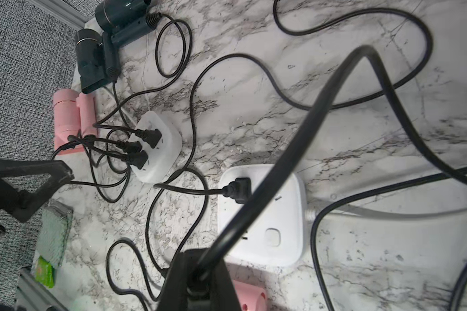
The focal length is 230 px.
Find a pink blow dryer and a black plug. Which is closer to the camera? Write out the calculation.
Pink blow dryer: pixel (73, 106), depth ≈ 56.6 cm
Black plug: pixel (238, 189), depth ≈ 24.1 cm
Comparison: 24.1 < 56.6
Closer: black plug
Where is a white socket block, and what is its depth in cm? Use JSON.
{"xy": [161, 156], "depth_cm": 36.0}
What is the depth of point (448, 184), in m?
0.191
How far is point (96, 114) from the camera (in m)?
0.568
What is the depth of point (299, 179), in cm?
24.3
